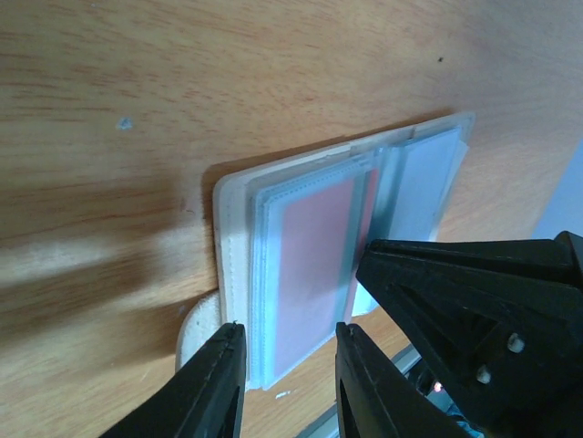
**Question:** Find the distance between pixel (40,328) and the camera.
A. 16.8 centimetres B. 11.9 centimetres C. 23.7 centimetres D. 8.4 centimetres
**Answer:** D.

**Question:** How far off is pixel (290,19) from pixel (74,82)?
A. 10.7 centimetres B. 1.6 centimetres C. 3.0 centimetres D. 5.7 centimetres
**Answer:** D.

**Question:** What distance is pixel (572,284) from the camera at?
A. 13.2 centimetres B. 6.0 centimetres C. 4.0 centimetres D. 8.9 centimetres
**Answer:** A.

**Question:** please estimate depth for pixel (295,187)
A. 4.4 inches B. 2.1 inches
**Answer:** A.

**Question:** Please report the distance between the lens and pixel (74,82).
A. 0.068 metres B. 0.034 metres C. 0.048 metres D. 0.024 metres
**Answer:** A.

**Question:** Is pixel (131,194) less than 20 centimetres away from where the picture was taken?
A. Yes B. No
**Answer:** A.

